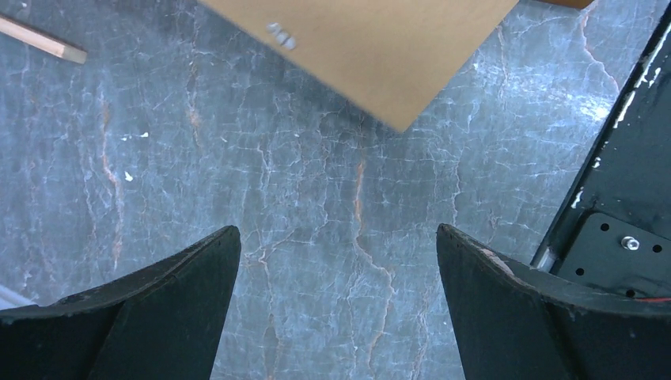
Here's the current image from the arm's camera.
closer to viewer the point at (x=141, y=112) vs the point at (x=625, y=195) = The point at (x=625, y=195).
closer to viewer the point at (x=544, y=237) vs the point at (x=369, y=81) = The point at (x=369, y=81).
the point at (x=544, y=237)–the point at (x=584, y=255) distance = 1.2 inches.
